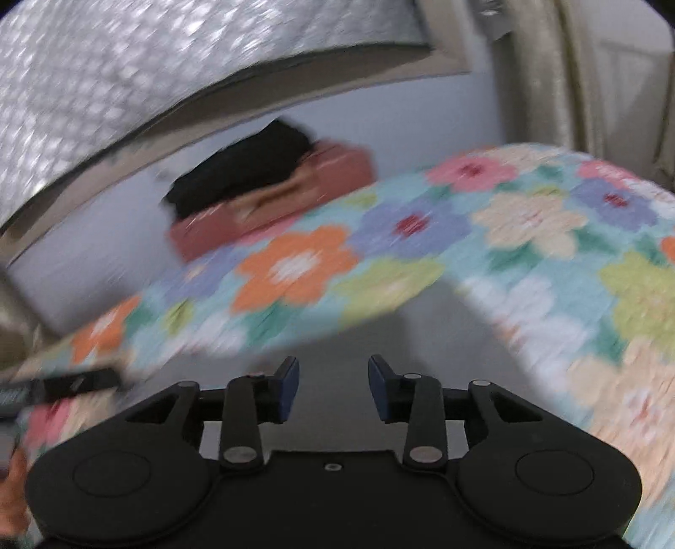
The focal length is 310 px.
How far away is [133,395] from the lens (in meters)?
0.304

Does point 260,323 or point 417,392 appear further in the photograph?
point 260,323

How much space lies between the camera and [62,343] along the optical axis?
45.9 cm

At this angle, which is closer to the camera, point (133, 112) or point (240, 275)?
point (240, 275)

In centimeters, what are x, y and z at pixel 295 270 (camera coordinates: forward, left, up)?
(39.5, 4.4, 2.9)

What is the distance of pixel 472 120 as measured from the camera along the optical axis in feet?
2.959

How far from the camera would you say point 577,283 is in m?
0.245

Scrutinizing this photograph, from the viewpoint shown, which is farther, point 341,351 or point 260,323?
point 260,323

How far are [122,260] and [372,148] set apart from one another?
808 millimetres

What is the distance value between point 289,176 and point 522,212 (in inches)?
15.89

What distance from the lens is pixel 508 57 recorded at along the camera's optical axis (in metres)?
0.731

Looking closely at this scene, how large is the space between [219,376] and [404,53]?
0.965 metres

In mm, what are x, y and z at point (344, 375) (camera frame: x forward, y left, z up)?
(249, -11, -66)

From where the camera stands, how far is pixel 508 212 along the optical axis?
1.194ft

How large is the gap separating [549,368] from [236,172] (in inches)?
22.23

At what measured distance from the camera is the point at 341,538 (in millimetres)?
38

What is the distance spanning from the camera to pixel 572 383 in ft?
0.594

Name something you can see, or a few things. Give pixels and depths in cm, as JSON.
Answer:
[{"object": "floral bedspread", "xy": [295, 266], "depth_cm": 40.2}, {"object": "quilted silvery panel", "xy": [127, 72], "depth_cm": 49.6}]
